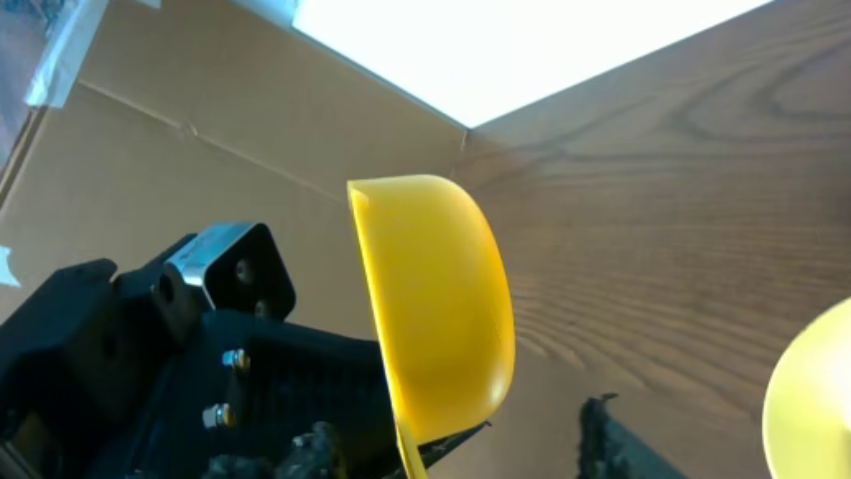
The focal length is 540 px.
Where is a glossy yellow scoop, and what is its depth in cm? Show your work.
Pixel: (427, 242)
Edge pixels: (389, 380), (513, 355)
Apparent size = sqrt((513 - 389)^2 + (380 - 355)^2) = 126 px
Real size: about 3.0 cm
Distance = focal length * real size / apparent size = 540 * 3.0 / 126 = 12.9 cm
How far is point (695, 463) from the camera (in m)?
0.355
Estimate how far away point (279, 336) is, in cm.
14.8
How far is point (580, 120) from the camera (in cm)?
65.3
